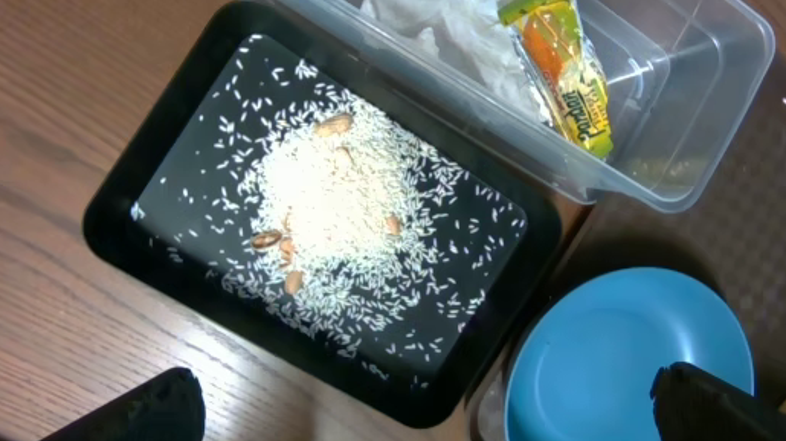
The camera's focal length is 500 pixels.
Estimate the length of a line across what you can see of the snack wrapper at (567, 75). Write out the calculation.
True size ≈ 5.0 cm
Edges: (534, 87), (599, 64)
Size in pixels = √((599 − 534)² + (87 − 64)²) = 69 px
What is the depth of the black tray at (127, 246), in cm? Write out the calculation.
True size ≈ 29.5 cm
Edges: (153, 108), (509, 330)
Size in pixels = √((509 − 153)² + (330 − 108)²) = 420 px
Depth = focal length × true size / size in pixels = 500 × 29.5 / 420 = 35.1 cm
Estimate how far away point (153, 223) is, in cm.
33.7
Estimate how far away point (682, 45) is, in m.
0.349
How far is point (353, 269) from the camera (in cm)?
36.2
